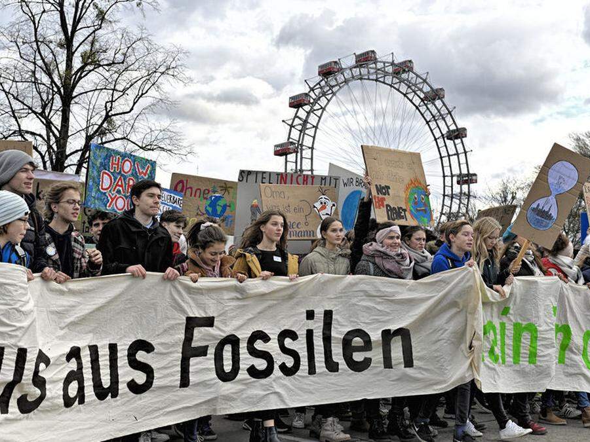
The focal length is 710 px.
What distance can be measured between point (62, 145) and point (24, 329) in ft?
57.4

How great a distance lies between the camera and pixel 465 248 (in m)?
5.51

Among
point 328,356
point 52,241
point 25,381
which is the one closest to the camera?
point 25,381

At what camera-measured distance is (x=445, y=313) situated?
5.37 metres

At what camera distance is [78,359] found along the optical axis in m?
3.87

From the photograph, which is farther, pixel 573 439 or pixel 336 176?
pixel 336 176

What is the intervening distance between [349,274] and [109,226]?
2099 mm

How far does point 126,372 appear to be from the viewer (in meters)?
4.10

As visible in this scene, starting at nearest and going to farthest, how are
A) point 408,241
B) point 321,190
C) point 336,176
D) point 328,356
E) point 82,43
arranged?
point 328,356 → point 408,241 → point 321,190 → point 336,176 → point 82,43

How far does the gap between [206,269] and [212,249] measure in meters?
0.18

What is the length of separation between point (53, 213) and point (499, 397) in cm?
356

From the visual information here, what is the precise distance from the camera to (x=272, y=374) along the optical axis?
4.76 meters

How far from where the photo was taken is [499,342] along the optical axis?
221 inches

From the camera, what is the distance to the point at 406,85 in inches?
1387

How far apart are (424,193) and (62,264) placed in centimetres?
447

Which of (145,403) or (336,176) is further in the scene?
(336,176)

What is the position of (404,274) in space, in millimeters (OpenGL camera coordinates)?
(848, -419, -5582)

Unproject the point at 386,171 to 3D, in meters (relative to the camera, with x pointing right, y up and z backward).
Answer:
(0.92, 0.50, -7.22)

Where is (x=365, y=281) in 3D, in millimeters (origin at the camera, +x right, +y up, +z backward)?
(518, -449, -5263)

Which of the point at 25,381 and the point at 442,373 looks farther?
the point at 442,373

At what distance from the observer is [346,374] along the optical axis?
5.05 meters

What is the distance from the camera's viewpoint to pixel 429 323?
5.34 metres

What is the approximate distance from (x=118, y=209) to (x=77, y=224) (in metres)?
7.09
